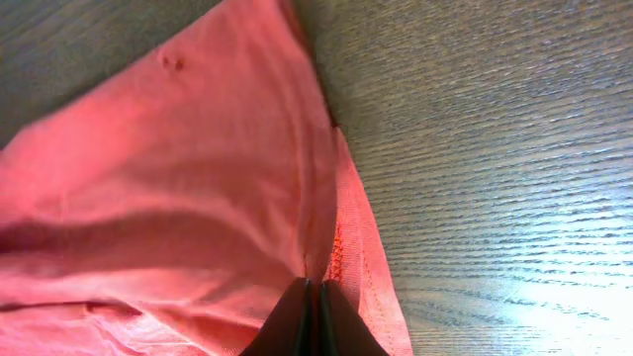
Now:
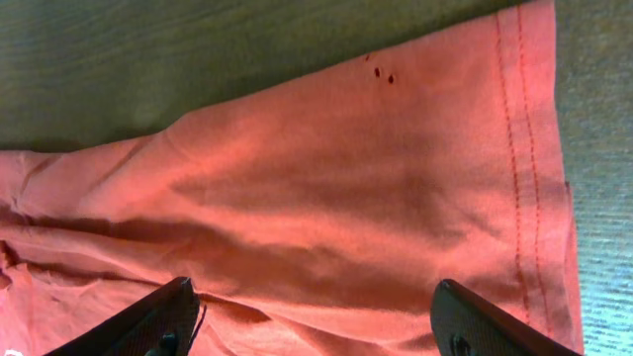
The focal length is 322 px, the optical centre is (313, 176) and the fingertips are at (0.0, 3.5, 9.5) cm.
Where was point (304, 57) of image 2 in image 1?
[117, 56]
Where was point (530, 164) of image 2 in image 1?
[304, 119]
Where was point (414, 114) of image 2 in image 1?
[208, 93]
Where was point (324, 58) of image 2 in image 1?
[133, 54]
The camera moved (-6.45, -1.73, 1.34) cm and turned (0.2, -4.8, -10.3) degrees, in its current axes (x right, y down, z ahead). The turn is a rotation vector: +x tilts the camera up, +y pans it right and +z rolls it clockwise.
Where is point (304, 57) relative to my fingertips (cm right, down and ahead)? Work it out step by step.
In image 1: (117, 56)
Lens distortion: small
Without the rotation = (117, 56) rotated by (-0.2, 4.8, 10.3) degrees = (175, 33)
Shift in x = 175 − 304 = -129 px
Pixels from centre = 175 − 313 = -138 px
Depth = (focal length × move right − pixels from centre × move ahead) ÷ shift = (322 × (-6.45) − (-138) × 1.34) ÷ (-129) = (-2076.9 − (-184.92)) ÷ (-129) = -1891.98 ÷ (-129) = 14.7 cm
Right of the camera = (x − centre x) × depth ÷ focal length = (304 − 313) × 14.7 ÷ 322 = -0.4 cm
Down from the camera = (y − centre y) × depth ÷ focal length = (57 − 176) × 14.7 ÷ 322 = -5.4 cm
From the fingertips = (right, down, depth) − fingertips = (-0.4, -5.4, 14.7) − (0.0, 3.5, 9.5) = (-0.4, -8.9, 5.2) cm
Would the fingertips close on that exact spot? no
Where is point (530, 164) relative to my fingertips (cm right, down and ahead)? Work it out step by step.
In image 1: (304, 119)
Lens distortion: small
Without the rotation = (304, 119) rotated by (-0.2, 4.8, 10.3) degrees = (341, 122)
Shift in x = 341 − 530 = -189 px
Pixels from centre = 341 − 313 = 28 px
Depth = (focal length × move right − pixels from centre × move ahead) ÷ shift = (322 × (-6.45) − 28 × 1.34) ÷ (-189) = (-2076.9 − 37.52) ÷ (-189) = -2114.42 ÷ (-189) = 11.2 cm
Right of the camera = (x − centre x) × depth ÷ focal length = (530 − 313) × 11.2 ÷ 322 = 7.5 cm
Down from the camera = (y − centre y) × depth ÷ focal length = (164 − 176) × 11.2 ÷ 322 = -0.4 cm
From the fingertips = (right, down, depth) − fingertips = (7.5, -0.4, 11.2) − (0.0, 3.5, 9.5) = (7.5, -3.9, 1.7) cm
Would the fingertips close on that exact spot? no
